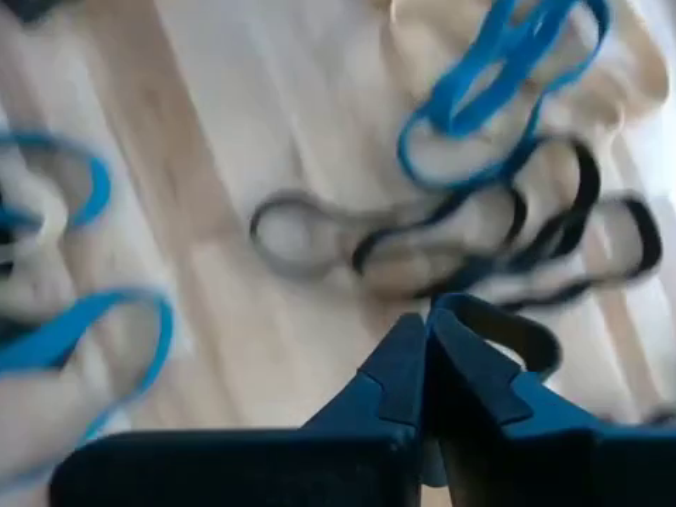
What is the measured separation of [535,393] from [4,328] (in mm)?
242

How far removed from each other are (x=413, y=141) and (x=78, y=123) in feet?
0.573

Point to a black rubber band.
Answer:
[509,335]

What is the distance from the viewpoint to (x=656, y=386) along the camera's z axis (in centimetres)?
26.1

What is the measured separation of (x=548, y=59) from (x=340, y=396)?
10.16 inches

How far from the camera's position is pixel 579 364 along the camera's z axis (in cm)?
25.9

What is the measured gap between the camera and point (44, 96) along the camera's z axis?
0.246m

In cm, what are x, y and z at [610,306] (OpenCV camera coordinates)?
(16.6, 3.2, 26.1)

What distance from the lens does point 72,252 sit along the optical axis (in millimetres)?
244

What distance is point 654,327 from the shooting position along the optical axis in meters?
0.262

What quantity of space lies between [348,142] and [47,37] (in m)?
0.161

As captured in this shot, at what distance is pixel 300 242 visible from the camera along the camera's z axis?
25.1cm

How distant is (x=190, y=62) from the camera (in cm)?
25.1

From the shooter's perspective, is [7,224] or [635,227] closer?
[7,224]

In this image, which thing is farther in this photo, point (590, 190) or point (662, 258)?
point (662, 258)

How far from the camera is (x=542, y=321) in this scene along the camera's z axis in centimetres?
25.8

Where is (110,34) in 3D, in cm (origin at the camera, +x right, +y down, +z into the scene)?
(-11.7, -11.4, 24.9)

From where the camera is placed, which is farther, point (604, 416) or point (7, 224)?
point (604, 416)
